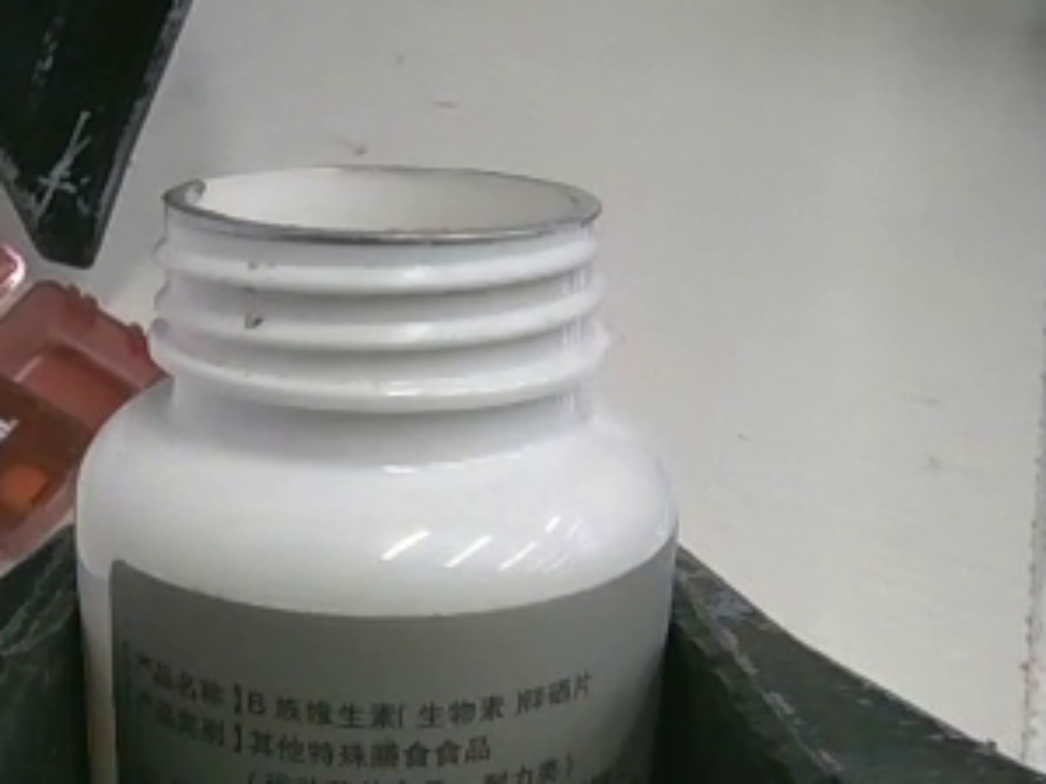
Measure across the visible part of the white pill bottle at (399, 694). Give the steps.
True span ≈ 4.5 cm
Edges: (89, 694), (655, 694)
Span in the image = 655 - 89 = 566 px
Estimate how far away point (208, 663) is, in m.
0.098
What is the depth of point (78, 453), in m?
0.289
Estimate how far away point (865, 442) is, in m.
0.329
